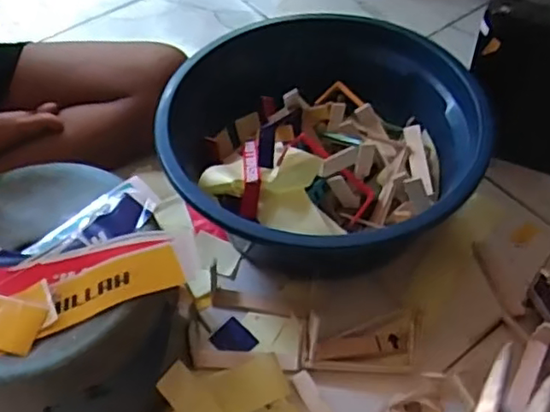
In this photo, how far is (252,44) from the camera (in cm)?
75.6

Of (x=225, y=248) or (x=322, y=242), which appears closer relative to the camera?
(x=322, y=242)

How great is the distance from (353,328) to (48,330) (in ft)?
1.031

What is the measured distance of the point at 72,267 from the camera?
540 mm

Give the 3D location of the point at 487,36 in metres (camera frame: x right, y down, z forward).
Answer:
(0.233, -0.187, 0.684)

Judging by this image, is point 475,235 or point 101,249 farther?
point 475,235

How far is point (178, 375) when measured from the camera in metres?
0.601

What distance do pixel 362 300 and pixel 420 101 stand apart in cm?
25.1

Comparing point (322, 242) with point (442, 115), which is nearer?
point (322, 242)

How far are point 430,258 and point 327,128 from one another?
216 millimetres

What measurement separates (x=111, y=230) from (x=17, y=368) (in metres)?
0.139

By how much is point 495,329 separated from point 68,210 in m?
0.456

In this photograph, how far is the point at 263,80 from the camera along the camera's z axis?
791mm

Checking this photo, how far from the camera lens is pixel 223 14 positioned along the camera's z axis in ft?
3.323

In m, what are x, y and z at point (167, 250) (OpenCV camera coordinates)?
(-0.094, 0.039, 0.544)

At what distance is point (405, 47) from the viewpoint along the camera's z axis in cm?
73.1

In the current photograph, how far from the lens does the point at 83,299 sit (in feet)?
1.685

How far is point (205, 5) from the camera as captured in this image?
103.6 cm

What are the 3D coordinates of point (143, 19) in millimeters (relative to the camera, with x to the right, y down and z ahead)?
(-217, -309, 1024)

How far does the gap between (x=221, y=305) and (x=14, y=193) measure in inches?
9.60

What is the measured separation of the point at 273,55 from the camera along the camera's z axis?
77.1cm

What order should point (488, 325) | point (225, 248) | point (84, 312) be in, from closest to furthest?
point (84, 312)
point (488, 325)
point (225, 248)

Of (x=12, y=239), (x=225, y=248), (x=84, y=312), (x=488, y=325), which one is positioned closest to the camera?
(x=84, y=312)
